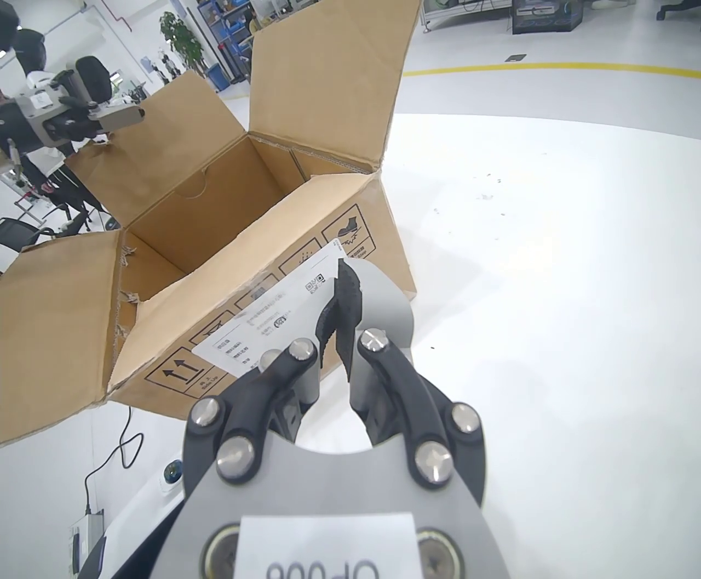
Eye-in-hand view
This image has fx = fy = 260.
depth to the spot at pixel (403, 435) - 62 millimetres
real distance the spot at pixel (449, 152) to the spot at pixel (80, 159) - 515 millimetres
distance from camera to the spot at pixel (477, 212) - 324 millimetres
